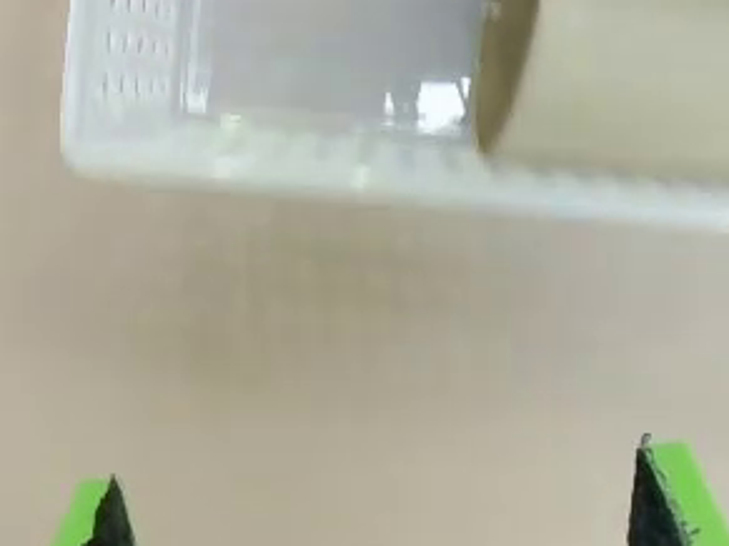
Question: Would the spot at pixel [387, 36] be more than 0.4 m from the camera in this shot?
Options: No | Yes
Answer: No

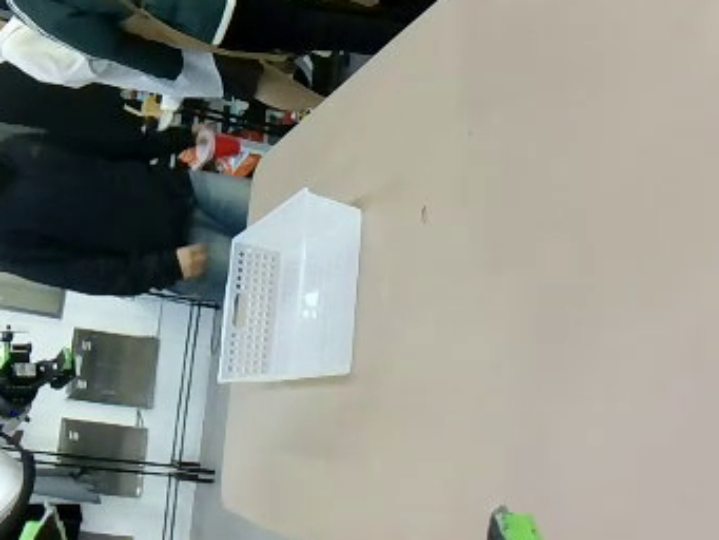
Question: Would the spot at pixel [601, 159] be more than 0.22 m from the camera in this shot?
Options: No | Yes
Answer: Yes

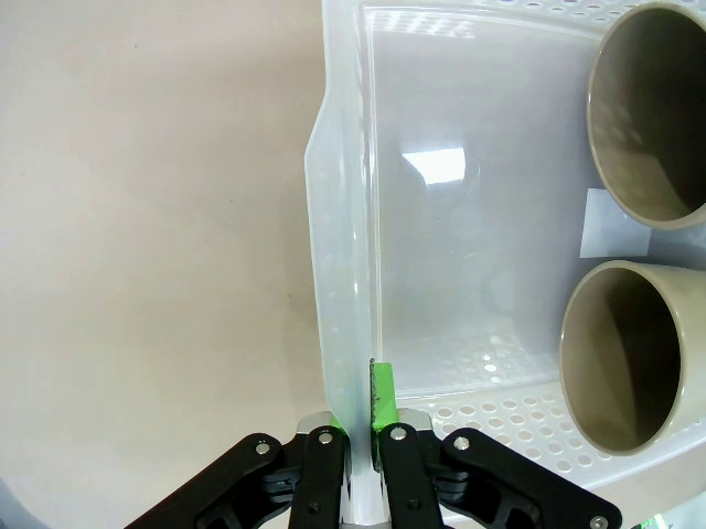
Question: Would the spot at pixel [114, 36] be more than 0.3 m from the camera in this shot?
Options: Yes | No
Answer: No

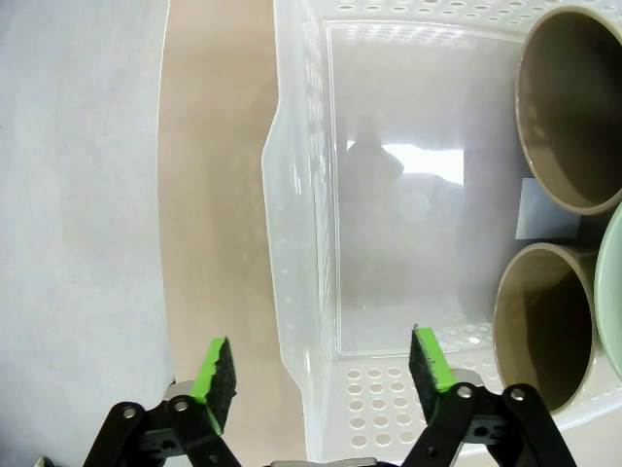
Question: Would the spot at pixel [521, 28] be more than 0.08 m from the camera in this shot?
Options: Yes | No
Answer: Yes

